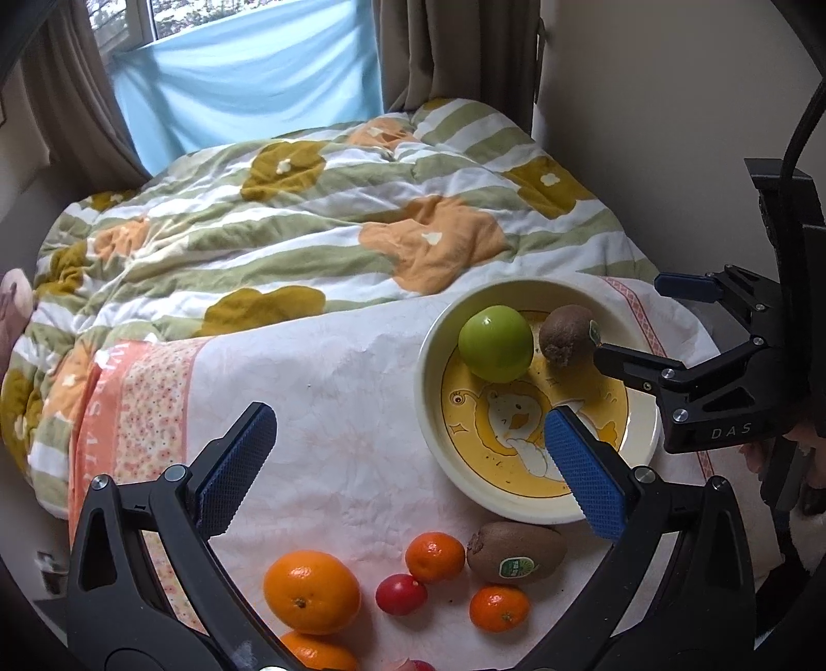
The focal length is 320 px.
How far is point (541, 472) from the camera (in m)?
0.19
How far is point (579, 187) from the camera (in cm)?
66.1
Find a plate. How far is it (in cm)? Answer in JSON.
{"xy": [483, 429], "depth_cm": 21.6}
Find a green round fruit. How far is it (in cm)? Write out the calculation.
Location: (497, 338)
Edge pixels: (479, 312), (516, 378)
Size in pixels = √((516 - 479)² + (378 - 312)²) = 76 px
True size ≈ 5.5 cm
Depth = focal length · true size / size in pixels = 320 · 5.5 / 76 = 23.2 cm
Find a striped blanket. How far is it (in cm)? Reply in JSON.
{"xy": [437, 198], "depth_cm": 66.7}
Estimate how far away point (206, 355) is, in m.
0.27
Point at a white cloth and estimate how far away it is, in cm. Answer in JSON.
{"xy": [351, 481], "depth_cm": 20.1}
